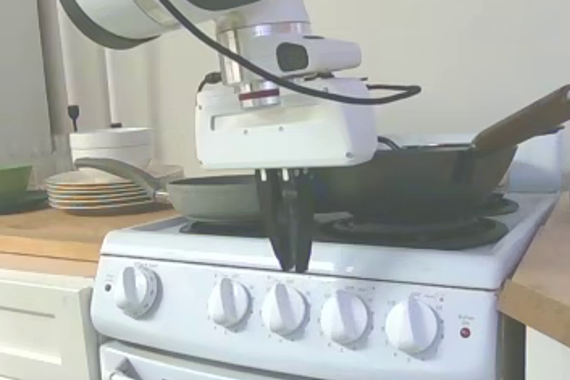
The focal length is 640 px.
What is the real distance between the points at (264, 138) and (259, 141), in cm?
0.7
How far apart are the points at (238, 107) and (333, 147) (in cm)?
11.7
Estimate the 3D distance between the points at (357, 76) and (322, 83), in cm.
4.1
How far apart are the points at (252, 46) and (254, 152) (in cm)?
10.2
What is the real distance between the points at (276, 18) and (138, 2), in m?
0.116
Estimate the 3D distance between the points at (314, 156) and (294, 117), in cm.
4.0
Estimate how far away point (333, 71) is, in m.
0.531
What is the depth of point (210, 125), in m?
0.631
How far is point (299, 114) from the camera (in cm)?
55.5
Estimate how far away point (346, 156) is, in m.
0.526
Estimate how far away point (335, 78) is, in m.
0.523
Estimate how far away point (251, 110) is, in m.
0.594
